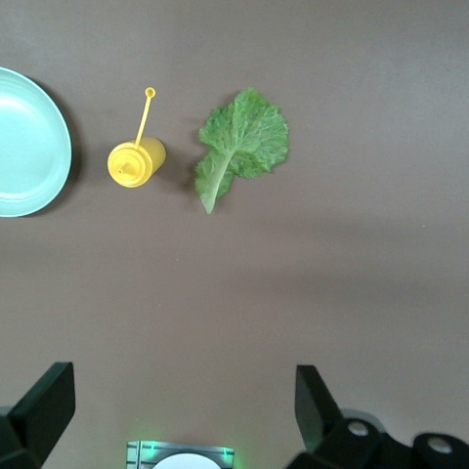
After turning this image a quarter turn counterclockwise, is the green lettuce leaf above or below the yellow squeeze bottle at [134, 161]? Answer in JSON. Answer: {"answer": "above"}
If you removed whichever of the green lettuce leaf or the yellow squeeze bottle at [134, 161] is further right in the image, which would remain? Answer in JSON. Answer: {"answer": "the yellow squeeze bottle"}
